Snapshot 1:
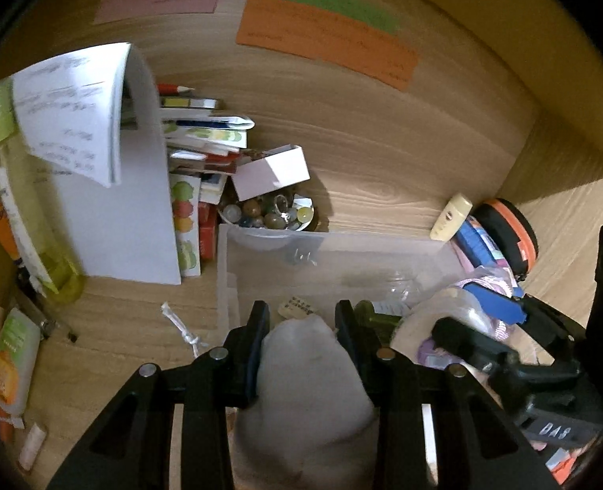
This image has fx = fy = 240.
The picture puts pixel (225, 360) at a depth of 7.3 cm.
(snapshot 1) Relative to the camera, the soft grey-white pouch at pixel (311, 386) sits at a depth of 7.1 cm.
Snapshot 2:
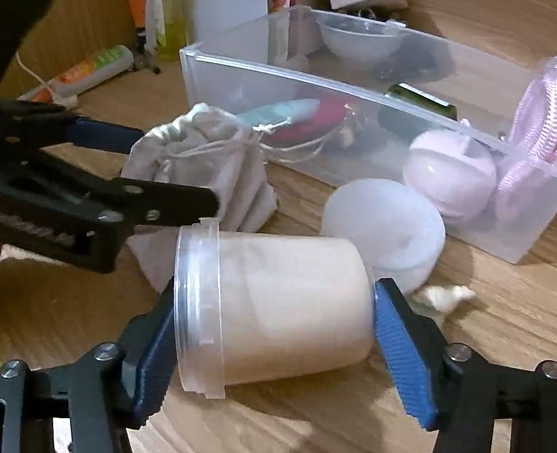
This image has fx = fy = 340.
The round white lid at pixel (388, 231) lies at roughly 15.9 cm from the camera.
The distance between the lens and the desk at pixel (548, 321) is 14.6 cm.
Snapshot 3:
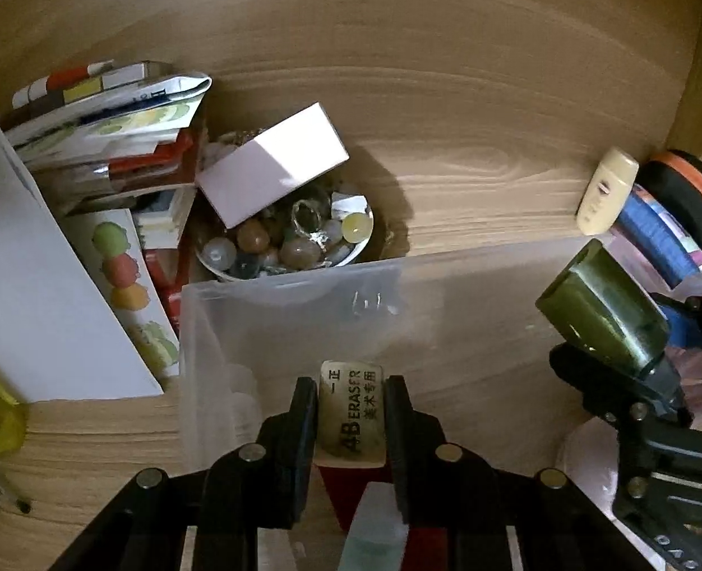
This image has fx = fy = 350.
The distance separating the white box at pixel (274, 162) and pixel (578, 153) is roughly 30.2 cm.
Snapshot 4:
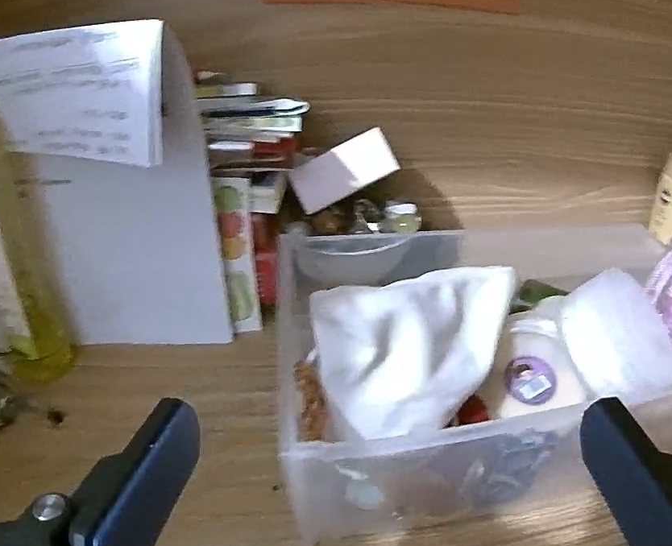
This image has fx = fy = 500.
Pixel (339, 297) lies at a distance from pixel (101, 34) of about 16.4 cm.
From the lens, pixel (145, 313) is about 31.9 cm away.
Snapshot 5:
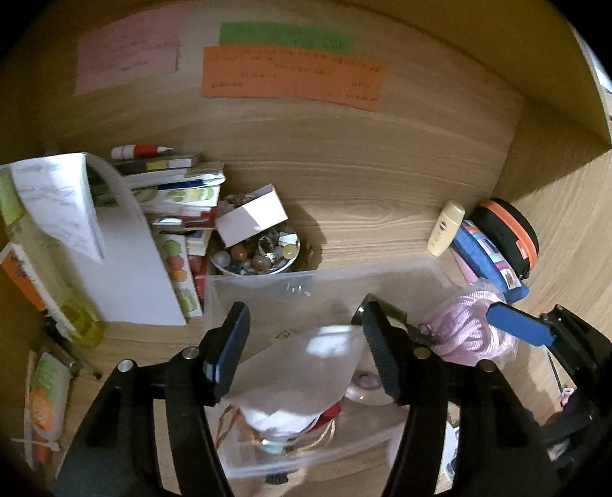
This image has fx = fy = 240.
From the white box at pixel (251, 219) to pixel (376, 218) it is 21.0 cm.
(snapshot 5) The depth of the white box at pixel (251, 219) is 23.2 cm.
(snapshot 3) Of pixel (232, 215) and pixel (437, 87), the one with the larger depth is pixel (437, 87).
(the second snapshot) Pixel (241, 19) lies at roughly 33.7 cm from the camera.
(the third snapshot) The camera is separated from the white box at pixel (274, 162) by 15.6 cm.
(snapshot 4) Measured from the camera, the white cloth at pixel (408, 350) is 19.6 cm away.
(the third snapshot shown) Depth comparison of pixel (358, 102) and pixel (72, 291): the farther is pixel (358, 102).
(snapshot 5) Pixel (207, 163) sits 23.2 cm from the camera.
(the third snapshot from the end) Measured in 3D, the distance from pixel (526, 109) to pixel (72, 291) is 32.5 cm.
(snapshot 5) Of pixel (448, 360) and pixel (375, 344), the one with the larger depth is pixel (448, 360).
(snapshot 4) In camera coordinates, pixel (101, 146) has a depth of 22.1 cm.
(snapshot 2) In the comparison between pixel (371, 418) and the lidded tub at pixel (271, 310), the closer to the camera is the lidded tub at pixel (271, 310).
